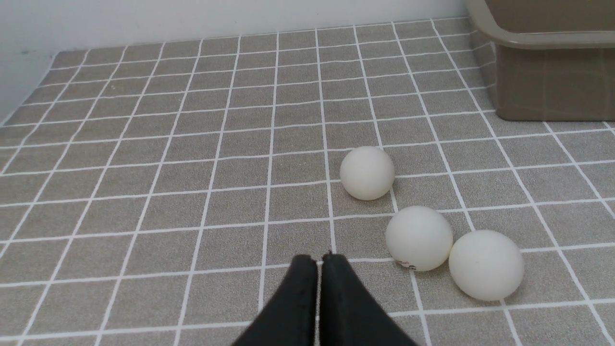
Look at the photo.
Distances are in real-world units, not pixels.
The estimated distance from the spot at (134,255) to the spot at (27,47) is 0.411 m.
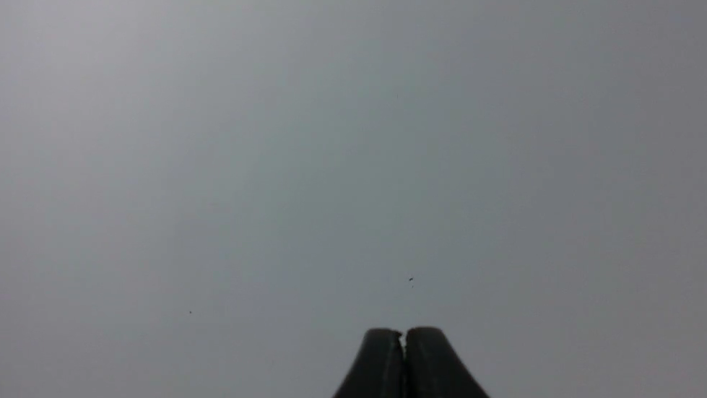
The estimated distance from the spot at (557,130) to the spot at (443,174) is 0.092 m.
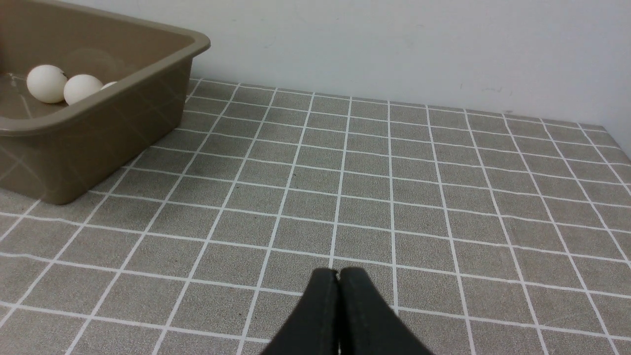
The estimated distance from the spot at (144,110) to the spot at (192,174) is 0.070 m.
